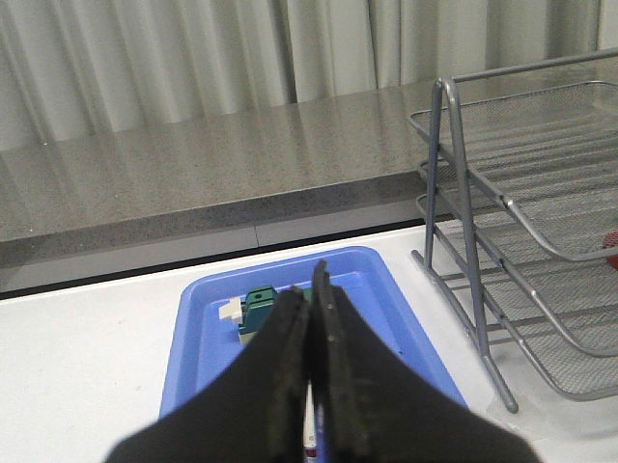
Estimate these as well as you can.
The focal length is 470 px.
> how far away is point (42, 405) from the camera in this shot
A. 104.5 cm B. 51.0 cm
B.
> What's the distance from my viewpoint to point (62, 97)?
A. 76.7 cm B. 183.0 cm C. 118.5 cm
C.
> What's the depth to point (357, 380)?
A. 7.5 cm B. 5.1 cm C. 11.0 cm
A.
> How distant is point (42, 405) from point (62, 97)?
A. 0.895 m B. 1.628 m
A.
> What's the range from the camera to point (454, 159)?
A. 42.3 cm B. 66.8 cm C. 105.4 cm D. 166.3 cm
A.
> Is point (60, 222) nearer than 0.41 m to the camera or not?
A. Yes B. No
B.
